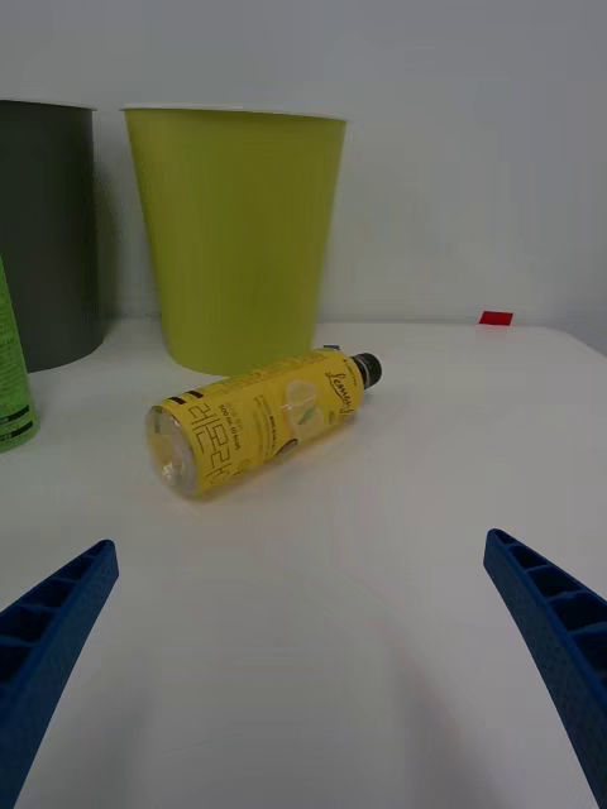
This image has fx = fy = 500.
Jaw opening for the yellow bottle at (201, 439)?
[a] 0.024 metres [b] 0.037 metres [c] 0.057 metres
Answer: c
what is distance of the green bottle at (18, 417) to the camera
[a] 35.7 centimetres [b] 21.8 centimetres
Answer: a
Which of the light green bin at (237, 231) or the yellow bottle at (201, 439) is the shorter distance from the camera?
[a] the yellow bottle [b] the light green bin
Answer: a
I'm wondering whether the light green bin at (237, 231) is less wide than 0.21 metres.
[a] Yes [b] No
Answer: a
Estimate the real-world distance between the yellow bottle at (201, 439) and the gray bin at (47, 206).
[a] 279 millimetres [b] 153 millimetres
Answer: a
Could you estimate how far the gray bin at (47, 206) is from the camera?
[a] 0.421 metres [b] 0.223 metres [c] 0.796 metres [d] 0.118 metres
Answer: a
